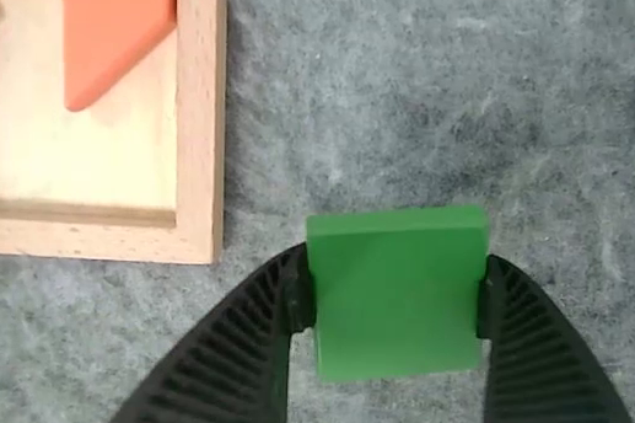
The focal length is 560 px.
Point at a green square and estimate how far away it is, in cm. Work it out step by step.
Location: (398, 276)
Endpoints: (315, 299), (477, 288)
Span in the image = √((477 - 315)² + (299 - 288)²) = 162 px
Physical span ≈ 3.7 cm
Distance = focal length × physical span / span in the image = 560 × 3.7 / 162 = 12.8 cm
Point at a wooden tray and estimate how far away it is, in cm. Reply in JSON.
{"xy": [117, 180], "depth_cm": 15.5}
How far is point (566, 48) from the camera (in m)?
0.152
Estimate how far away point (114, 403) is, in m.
0.167
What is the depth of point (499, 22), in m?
0.151
